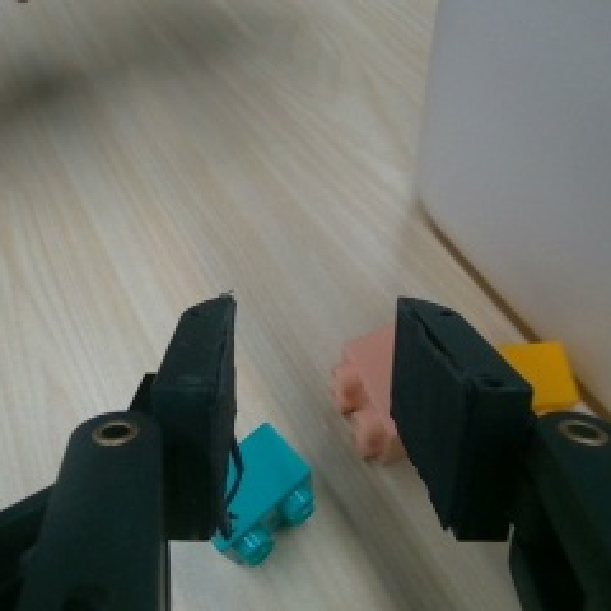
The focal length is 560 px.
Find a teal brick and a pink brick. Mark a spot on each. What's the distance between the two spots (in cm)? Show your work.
Teal brick: at (273, 482), depth ≈ 14.8 cm
Pink brick: at (365, 388), depth ≈ 15.7 cm
Offset in the image plane ≈ 3.5 cm
Depth offset = 15.7 − 14.8 = 0.9 cm
Total distance = √(offset in the image plane² + depth offset²) = √(3.5² + 0.9²) = 3.6 cm
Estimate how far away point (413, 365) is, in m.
0.092
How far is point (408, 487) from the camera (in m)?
0.172
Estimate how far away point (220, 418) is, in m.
0.078
